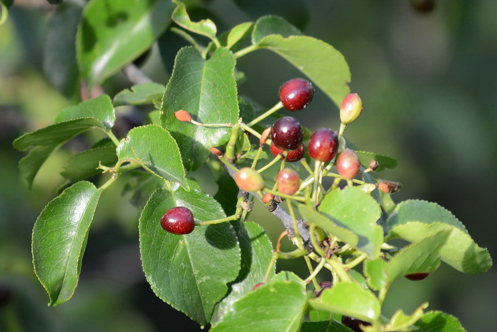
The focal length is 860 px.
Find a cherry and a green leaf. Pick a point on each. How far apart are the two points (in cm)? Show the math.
Cherry: pixel (177, 221), depth ≈ 20.8 cm
Green leaf: pixel (188, 253), depth ≈ 22.4 cm
Offset in the image plane ≈ 1.0 cm
Depth offset = 22.4 - 20.8 = 1.6 cm
Total distance = √(offset in the image plane² + depth offset²) = √(1.0² + 1.6²) = 1.9 cm
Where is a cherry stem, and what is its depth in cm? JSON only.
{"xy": [266, 114], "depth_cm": 22.2}
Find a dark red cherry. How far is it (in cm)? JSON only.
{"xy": [296, 94], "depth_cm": 22.5}
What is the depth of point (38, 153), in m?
0.253
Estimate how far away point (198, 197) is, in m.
0.228
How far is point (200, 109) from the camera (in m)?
0.232
